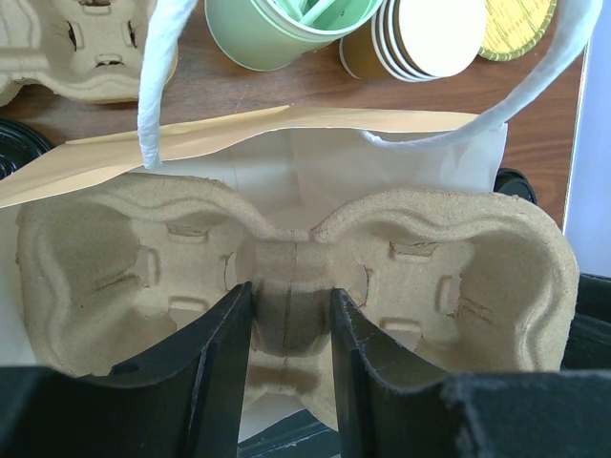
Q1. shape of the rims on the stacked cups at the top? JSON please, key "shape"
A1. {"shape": "round"}

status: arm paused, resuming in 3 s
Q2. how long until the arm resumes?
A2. The arm resumes in 3 s.

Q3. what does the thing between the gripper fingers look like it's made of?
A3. It looks like molded paper pulp.

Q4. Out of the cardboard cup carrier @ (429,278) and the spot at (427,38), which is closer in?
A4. the cardboard cup carrier @ (429,278)

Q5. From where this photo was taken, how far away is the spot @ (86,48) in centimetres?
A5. 30 cm

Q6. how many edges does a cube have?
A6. A cube has 12 edges.

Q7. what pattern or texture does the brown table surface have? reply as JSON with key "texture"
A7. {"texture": "wood grain"}

